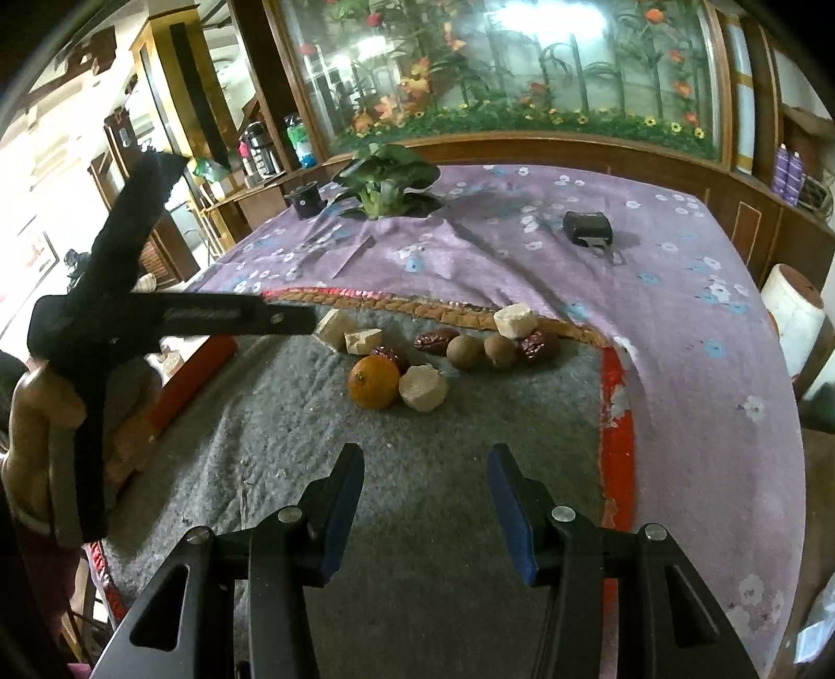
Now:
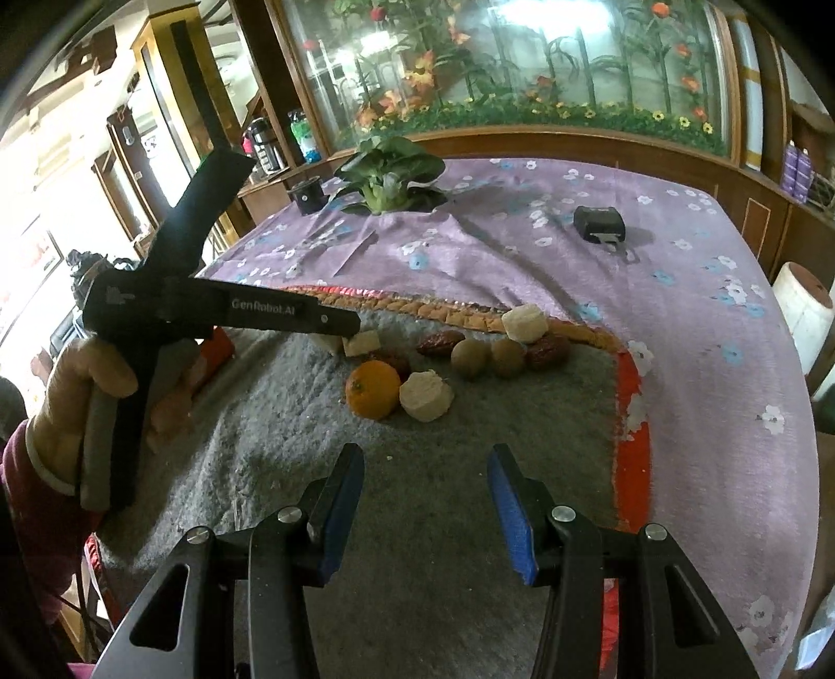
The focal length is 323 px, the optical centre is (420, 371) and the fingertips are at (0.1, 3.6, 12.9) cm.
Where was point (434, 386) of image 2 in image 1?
[432, 378]
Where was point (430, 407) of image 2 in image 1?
[428, 398]
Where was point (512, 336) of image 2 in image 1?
[504, 333]
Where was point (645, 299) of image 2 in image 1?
[631, 298]
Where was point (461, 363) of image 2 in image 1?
[456, 357]
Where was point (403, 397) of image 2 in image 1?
[402, 388]
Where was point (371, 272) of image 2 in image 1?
[369, 274]
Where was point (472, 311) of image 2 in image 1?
[466, 310]
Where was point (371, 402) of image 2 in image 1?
[373, 393]
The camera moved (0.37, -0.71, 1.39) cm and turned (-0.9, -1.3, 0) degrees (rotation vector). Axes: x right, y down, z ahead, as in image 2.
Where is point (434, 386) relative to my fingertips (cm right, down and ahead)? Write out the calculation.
In image 1: (432, 378)
Lens distortion: small
Corrected for the turn = (432, 378) rotated by (0.9, 1.3, 0) degrees = (439, 373)
Shift in y = 373 − 386 = -13 px
Pixels from centre = 373 − 371 = 2 px
Depth = (focal length × move down − pixels from centre × move ahead) / shift = (323 × (-0.71) − 2 × 1.39) / (-13) = (-229.33 − 2.78) / (-13) = -232.11 / (-13) = 17.9 cm
Right of the camera = (x − centre x) × depth / focal length = (434 − 420) × 17.9 / 323 = 0.8 cm
Down from the camera = (y − centre y) × depth / focal length = (386 − 371) × 17.9 / 323 = 0.8 cm
Offset = (right, down, depth) − fingertips = (0.8, 0.8, 17.9) − (0.1, 3.6, 12.9) = (0.7, -2.8, 5.0) cm
If I closed now, would that point be between the fingertips? no
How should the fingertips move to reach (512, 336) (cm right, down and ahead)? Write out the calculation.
In image 1: (504, 333)
Lens distortion: small
Corrected for the turn = (504, 333) rotated by (0.9, 1.3, 0) degrees = (512, 328)
Shift in y = 328 − 336 = -8 px, too small to triangulate
Depth by eye ≈ 18.8 cm
Right of the camera ≈ 5.5 cm
Down from the camera ≈ -2.1 cm
Offset = (right, down, depth) − fingertips = (5.5, -2.1, 18.8) − (0.1, 3.6, 12.9) = (5.4, -5.7, 5.9) cm
If I closed now, would that point be between the fingertips? no
